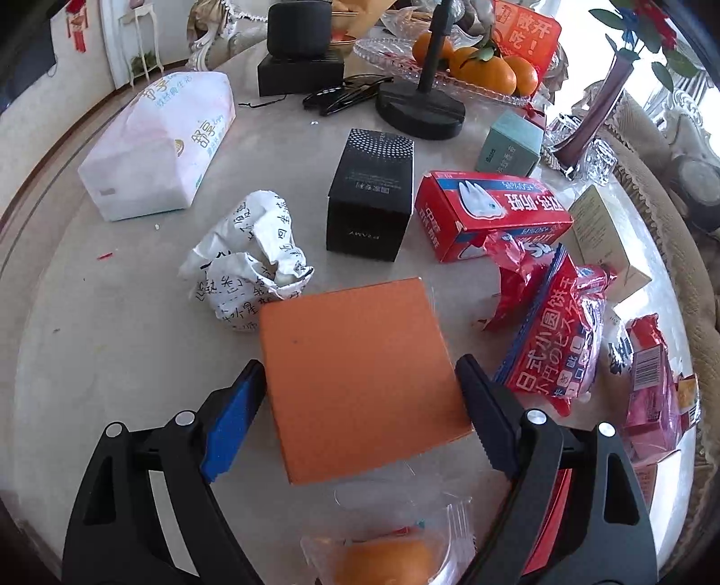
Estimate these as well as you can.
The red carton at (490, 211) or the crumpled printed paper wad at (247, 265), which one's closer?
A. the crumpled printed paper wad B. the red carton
A.
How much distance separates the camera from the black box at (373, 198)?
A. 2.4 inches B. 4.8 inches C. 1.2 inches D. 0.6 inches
B.
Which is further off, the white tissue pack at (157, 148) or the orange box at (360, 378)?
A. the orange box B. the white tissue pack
B.
